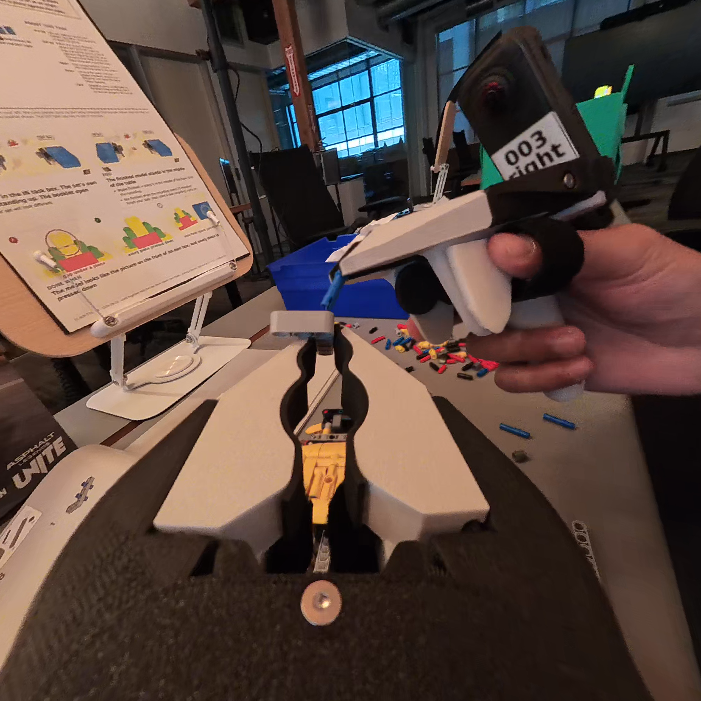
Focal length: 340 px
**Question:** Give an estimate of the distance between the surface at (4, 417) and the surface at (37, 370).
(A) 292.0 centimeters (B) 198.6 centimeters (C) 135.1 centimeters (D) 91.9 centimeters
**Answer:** (A) 292.0 centimeters

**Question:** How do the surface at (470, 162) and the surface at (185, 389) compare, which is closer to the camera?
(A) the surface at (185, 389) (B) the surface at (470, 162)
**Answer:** (A) the surface at (185, 389)

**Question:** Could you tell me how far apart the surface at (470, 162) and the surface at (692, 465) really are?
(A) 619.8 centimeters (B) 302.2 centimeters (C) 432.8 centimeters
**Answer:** (C) 432.8 centimeters

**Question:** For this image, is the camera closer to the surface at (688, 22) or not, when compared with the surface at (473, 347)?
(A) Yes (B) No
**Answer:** (B) No

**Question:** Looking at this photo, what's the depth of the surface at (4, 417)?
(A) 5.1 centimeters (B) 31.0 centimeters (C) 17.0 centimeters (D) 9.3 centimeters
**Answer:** (B) 31.0 centimeters

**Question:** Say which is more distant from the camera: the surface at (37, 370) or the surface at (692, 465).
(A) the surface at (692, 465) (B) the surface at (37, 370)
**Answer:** (B) the surface at (37, 370)

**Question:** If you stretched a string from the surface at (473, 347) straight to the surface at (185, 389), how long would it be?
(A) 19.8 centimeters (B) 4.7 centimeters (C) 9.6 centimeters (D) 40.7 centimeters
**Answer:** (D) 40.7 centimeters

